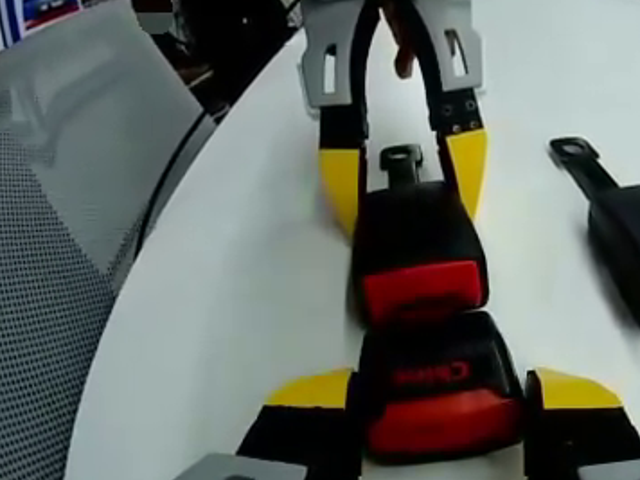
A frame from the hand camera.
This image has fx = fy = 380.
What depth does the camera see the spot at column 173, row 346 at?
A. 12.6 inches
B. 22.1 inches
C. 4.1 inches
D. 7.2 inches
D.
Tell me which of the spot at column 232, row 180 and the spot at column 599, row 173 sits nearer to the lens.
A. the spot at column 232, row 180
B. the spot at column 599, row 173
B.
How far apart are the spot at column 232, row 180 and the spot at column 631, row 191 in real space, point to point?
A. 5.4 inches
B. 10.8 inches
C. 21.4 inches
B.
In this picture, how far from the camera is the spot at column 538, row 259?
A. 6.2 inches
B. 4.0 inches
A.
Would you say the spot at column 349, row 169 sits under 10 inches away from the camera?
A. No
B. Yes
B.
Guess how far the spot at column 513, row 245 is from the lens.
A. 6.6 inches
B. 3.5 inches
C. 1.9 inches
A.
